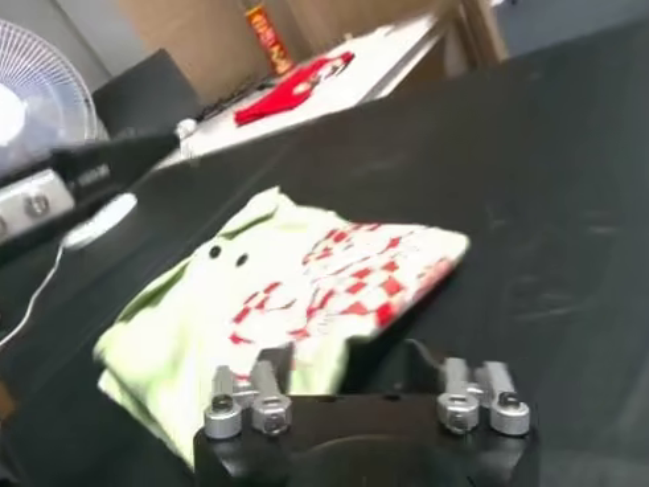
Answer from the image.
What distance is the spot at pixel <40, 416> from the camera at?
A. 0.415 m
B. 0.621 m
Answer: A
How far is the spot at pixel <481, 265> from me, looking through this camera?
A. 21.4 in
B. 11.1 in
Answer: B
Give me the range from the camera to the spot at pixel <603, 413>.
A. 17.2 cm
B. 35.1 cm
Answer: A
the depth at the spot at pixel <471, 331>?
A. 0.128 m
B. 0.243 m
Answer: B
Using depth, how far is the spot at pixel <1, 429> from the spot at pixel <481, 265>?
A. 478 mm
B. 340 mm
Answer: A
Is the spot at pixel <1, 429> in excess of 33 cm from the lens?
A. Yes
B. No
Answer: A
